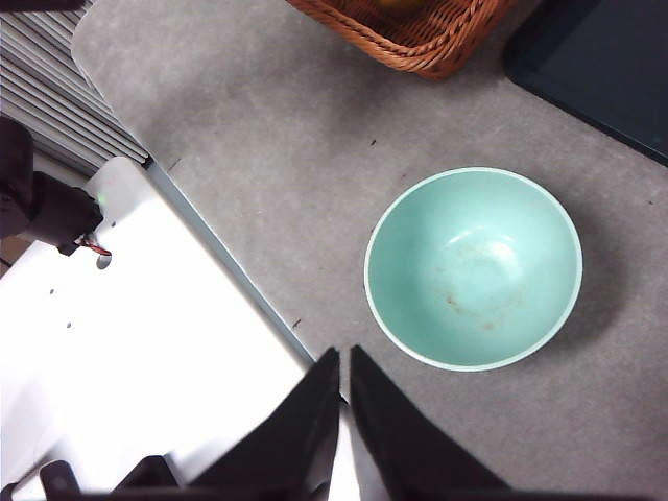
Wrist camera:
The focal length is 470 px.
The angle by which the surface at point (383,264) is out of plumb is 23°.
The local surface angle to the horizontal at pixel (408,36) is 3°.
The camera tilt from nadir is 30°.
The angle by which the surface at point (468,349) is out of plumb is 34°.
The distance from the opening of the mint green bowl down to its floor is 5 cm.
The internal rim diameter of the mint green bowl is 12 cm.
